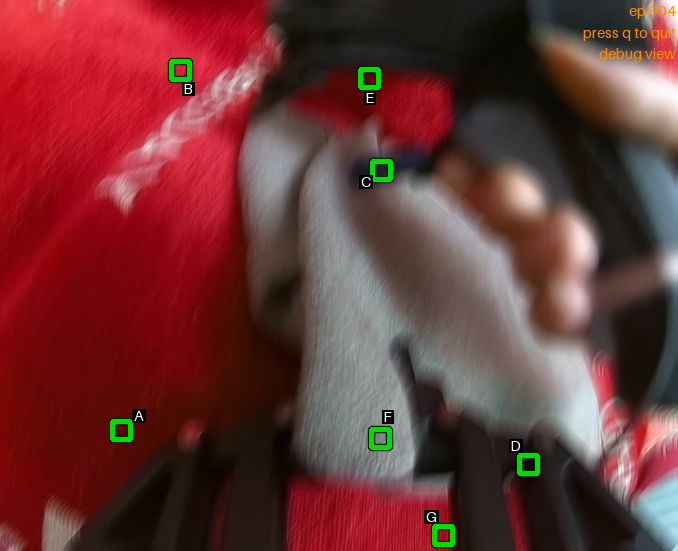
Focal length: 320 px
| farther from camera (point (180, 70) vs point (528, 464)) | Point (180, 70) |
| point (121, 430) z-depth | 0.078 m |
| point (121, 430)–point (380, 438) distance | 0.083 m |
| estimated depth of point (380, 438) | 0.071 m |
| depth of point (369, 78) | 0.251 m |
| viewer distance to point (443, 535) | 0.106 m |
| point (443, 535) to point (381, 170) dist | 0.199 m |
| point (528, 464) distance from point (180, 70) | 0.316 m |
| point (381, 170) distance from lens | 0.178 m |
